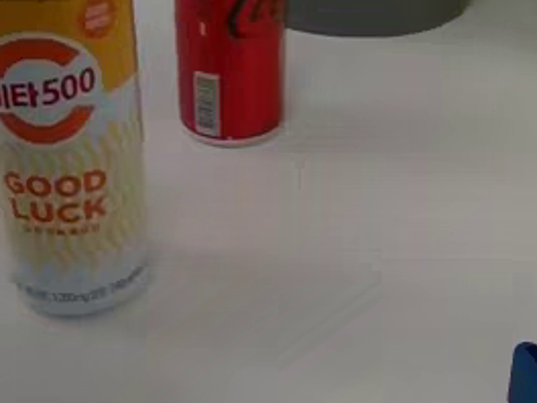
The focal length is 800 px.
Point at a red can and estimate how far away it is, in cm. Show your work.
Location: (230, 21)
Opposite edges: (175, 22), (285, 22)
Size in pixels = 285 - 175 = 110 px
Physical size ≈ 5.0 cm
Depth = focal length · physical size / size in pixels = 800 · 5.0 / 110 = 36.4 cm
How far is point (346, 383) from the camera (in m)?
0.260
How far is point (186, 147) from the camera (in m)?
0.387
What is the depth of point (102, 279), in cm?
27.4
